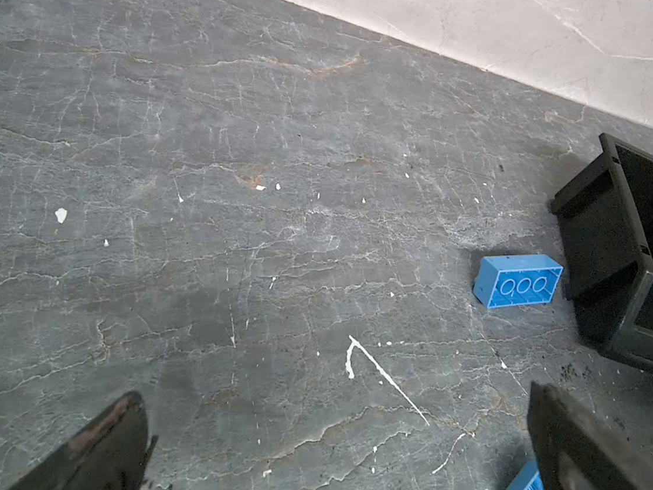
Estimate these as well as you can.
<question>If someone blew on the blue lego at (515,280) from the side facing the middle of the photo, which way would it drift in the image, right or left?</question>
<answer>Right</answer>
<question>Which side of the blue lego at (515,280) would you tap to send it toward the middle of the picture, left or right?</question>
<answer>Right</answer>
